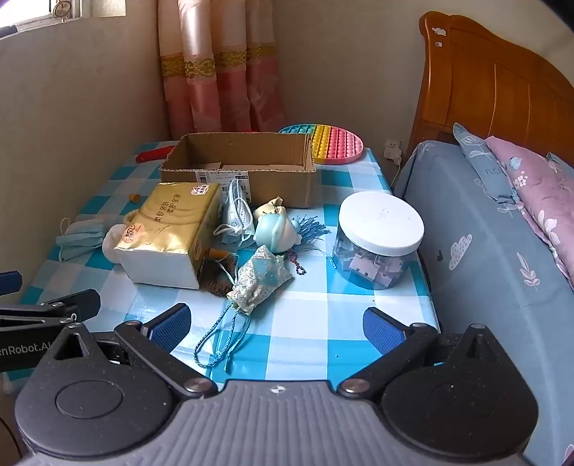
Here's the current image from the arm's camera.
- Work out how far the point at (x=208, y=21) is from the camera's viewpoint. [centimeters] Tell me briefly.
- The point at (x=208, y=21) sits 42.5 cm from the camera.
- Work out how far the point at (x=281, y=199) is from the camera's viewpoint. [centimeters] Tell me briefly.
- The point at (x=281, y=199) sits 36.9 cm from the camera.
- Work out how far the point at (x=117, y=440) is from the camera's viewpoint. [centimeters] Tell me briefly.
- The point at (x=117, y=440) sits 3.6 cm from the camera.
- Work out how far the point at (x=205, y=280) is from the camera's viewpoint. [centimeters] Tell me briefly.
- The point at (x=205, y=280) sits 28.2 cm from the camera.
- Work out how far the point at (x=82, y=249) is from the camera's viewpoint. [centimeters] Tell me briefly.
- The point at (x=82, y=249) sits 31.1 cm from the camera.
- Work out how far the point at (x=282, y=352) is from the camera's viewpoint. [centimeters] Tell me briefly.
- The point at (x=282, y=352) sits 23.4 cm from the camera.
